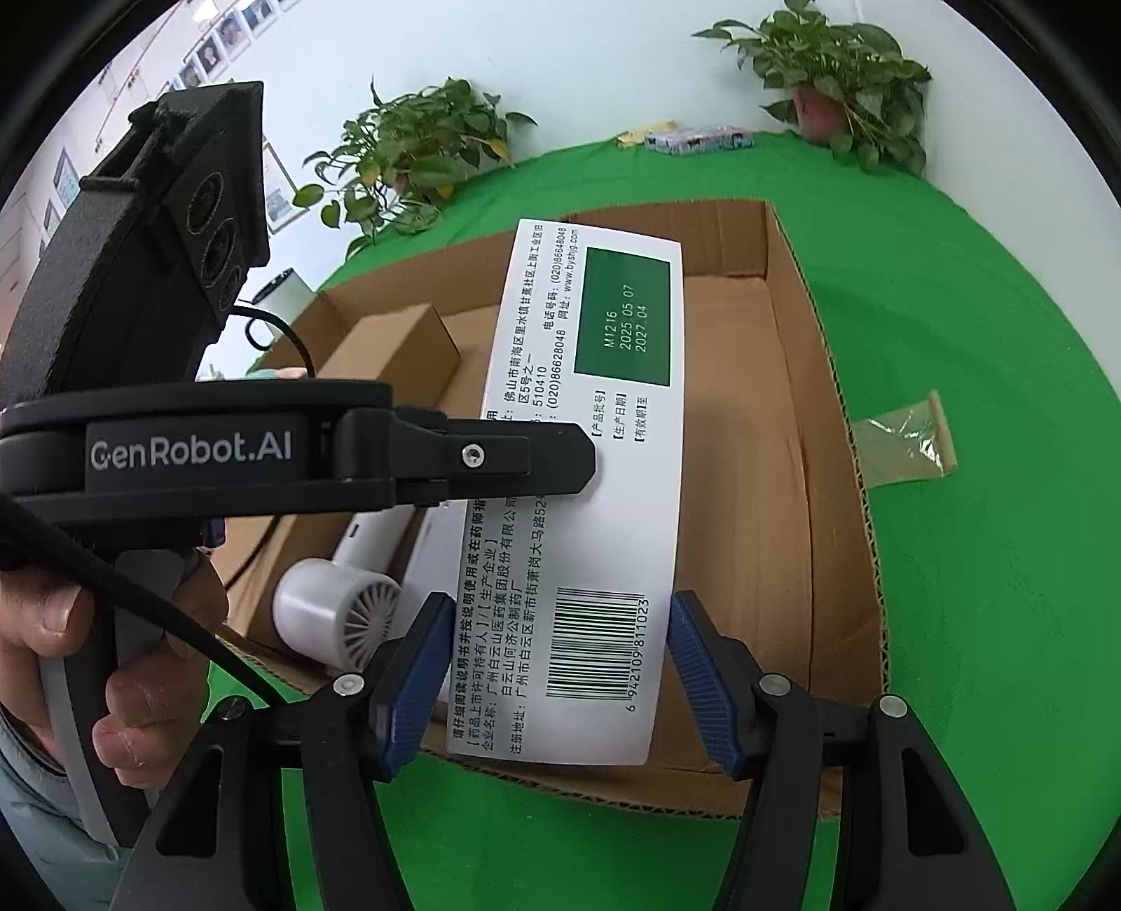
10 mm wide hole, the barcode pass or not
No.

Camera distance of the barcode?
119 mm.

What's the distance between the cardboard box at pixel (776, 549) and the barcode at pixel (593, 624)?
131 mm.

